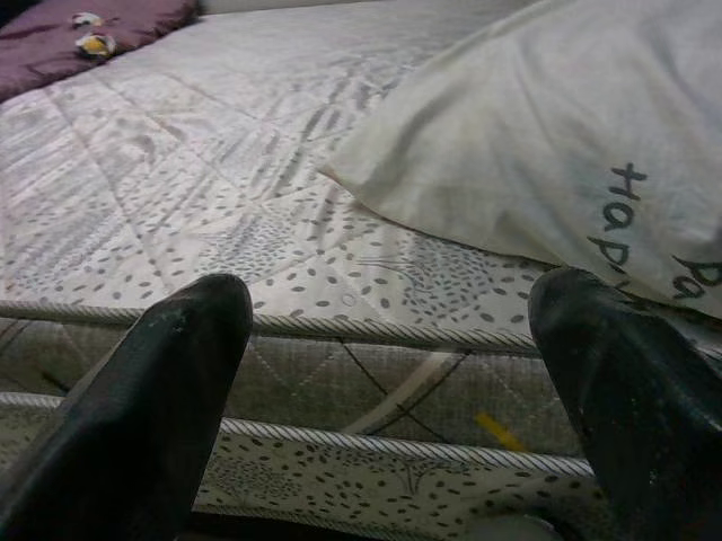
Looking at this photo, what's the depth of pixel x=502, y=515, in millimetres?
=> around 313 mm
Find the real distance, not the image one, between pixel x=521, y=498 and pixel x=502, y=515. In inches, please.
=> around 1.1 in
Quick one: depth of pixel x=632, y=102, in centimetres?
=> around 22.7 cm
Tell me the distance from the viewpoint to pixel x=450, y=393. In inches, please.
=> around 10.5 in
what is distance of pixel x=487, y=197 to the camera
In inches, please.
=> around 11.4 in
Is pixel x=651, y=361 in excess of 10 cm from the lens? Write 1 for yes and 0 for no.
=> 0
